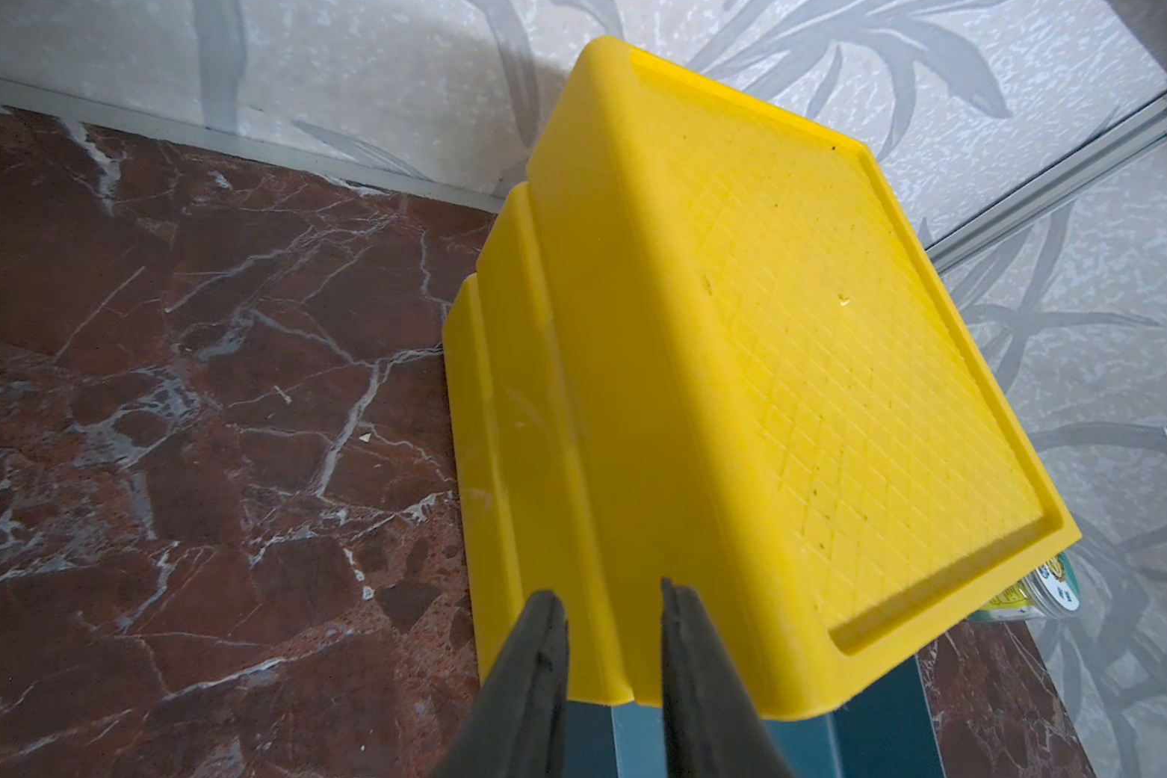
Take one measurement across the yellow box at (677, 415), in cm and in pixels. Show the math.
True size ≈ 20.4 cm
Opposite edges: (533, 154), (837, 706)
Apparent size = √((837 - 533)² + (706 - 154)²) = 630 px
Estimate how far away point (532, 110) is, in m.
0.40
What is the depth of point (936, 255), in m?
0.71
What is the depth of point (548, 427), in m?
0.20
